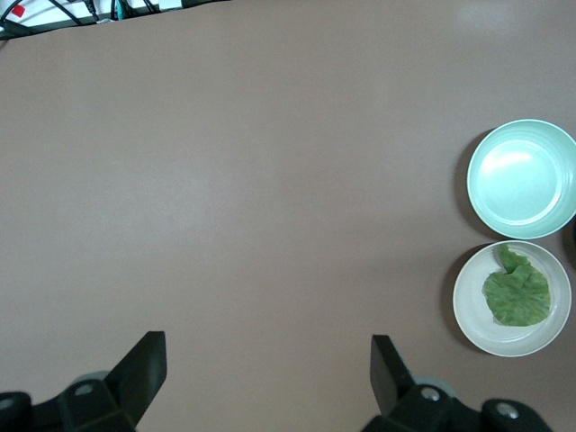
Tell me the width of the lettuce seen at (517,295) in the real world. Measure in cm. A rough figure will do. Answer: around 11cm
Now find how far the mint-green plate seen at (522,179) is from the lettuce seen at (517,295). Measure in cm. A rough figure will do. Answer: around 20cm
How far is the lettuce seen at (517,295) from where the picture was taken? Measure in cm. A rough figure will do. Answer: around 59cm
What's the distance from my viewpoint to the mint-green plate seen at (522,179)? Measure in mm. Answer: around 590mm
